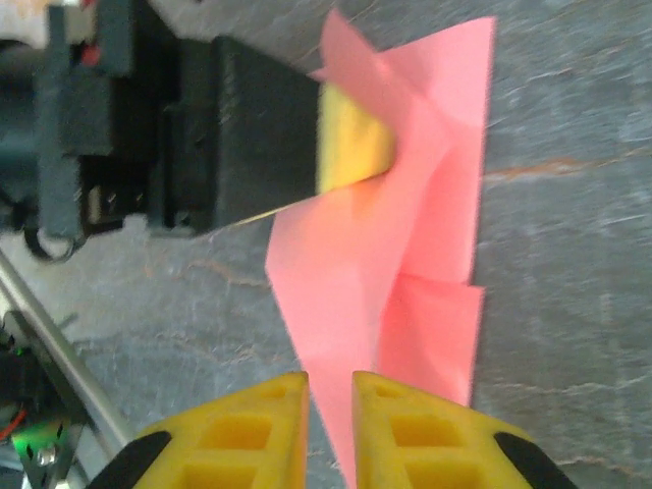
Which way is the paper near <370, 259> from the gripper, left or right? Hmm, right.
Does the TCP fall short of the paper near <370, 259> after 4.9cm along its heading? Yes
